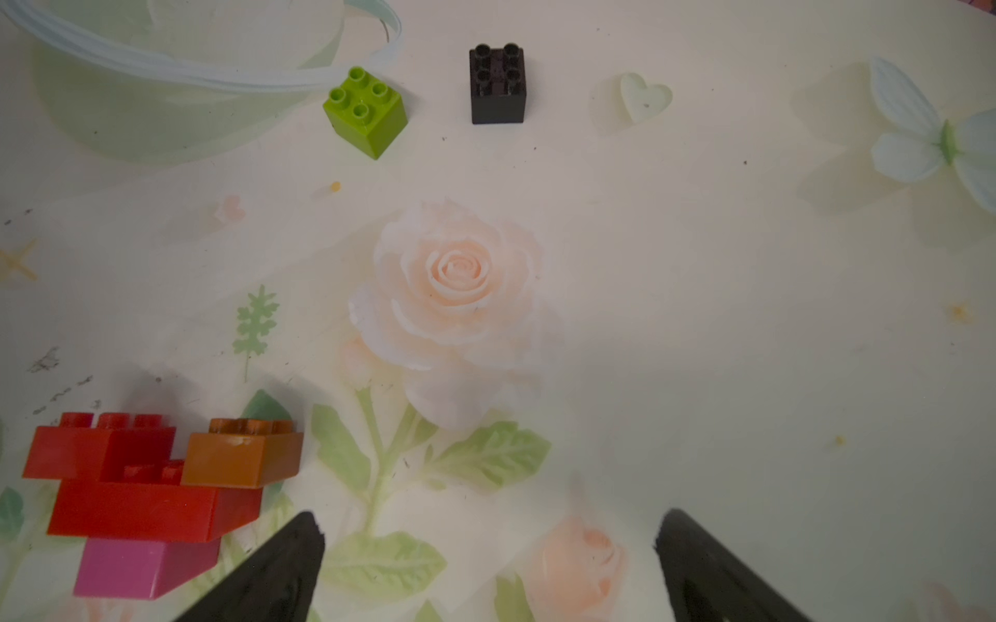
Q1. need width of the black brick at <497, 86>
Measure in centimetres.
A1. 3.2 centimetres

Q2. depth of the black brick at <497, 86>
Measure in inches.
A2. 7.8 inches

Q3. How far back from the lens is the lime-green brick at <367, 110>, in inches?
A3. 7.4 inches

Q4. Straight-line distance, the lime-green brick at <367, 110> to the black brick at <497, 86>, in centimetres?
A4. 7.4 centimetres

